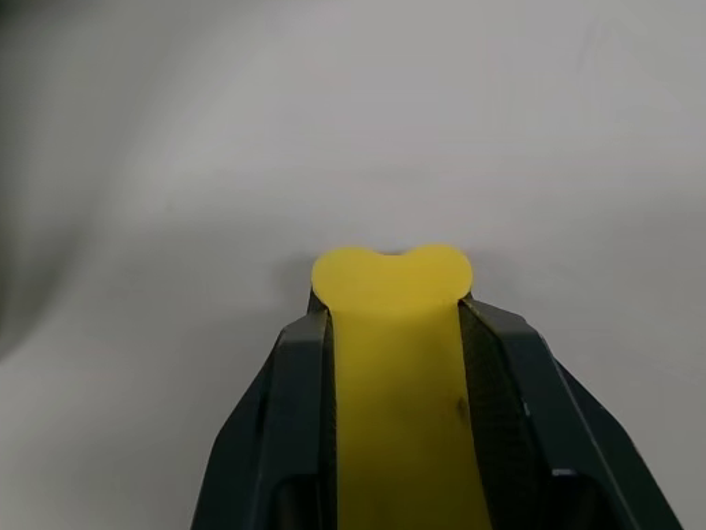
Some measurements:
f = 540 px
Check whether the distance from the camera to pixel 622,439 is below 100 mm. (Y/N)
Y
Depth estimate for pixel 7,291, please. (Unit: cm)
12.2 cm
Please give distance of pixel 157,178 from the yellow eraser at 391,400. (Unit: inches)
3.2 in
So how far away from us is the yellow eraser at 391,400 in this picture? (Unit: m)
0.094 m
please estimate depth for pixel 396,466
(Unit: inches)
3.5 in
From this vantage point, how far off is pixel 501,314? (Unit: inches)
3.4 in
